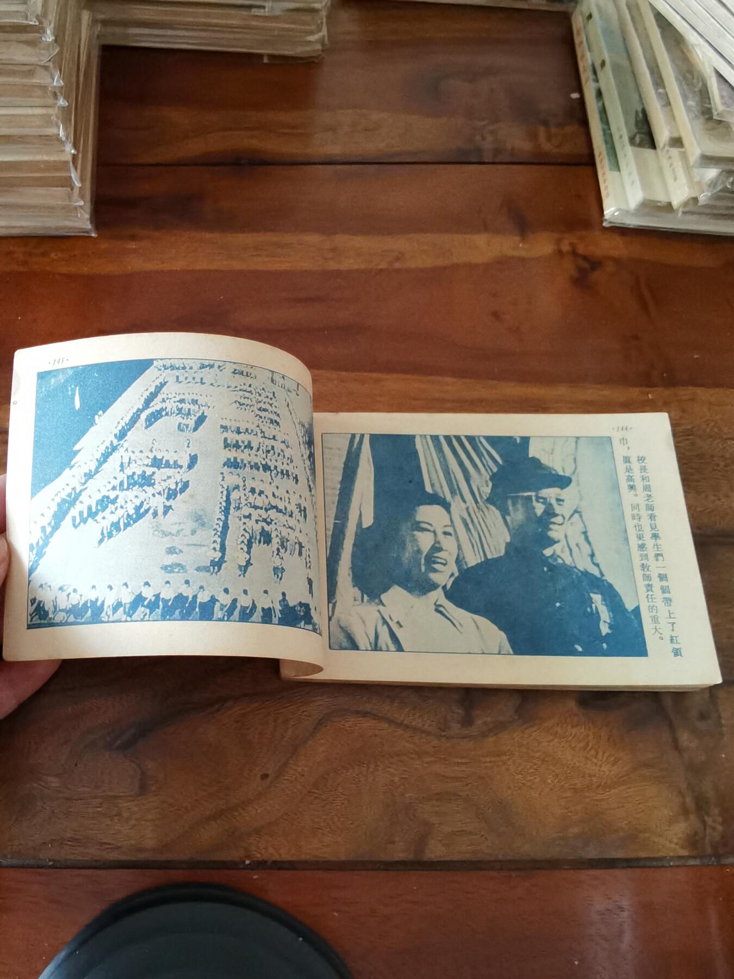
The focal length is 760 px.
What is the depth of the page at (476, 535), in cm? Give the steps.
Endpoints: (281, 663), (718, 663)
Real size: about 14.1 cm
Size in pixels = 718 - 281 = 437 px
Distance = focal length * real size / size in pixels = 760 * 14.1 / 437 = 24.5 cm
